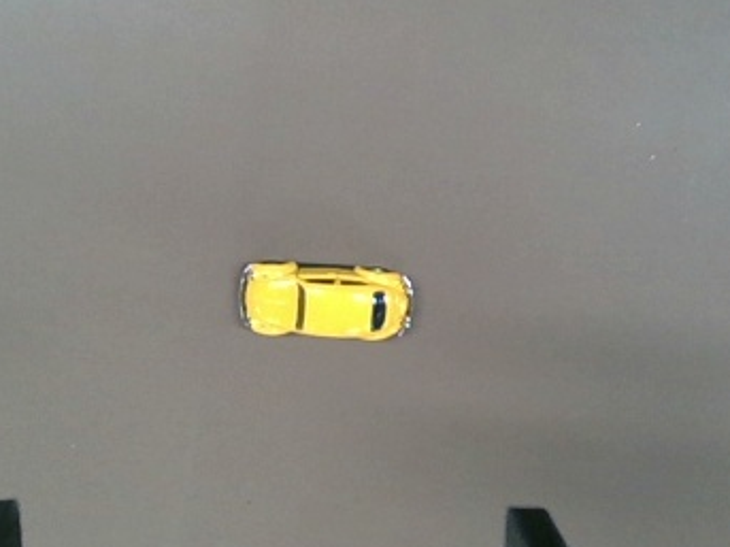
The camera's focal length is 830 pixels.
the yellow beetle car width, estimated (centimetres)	4.7
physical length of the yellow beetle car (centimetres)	11.2
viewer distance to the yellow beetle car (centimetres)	52.0
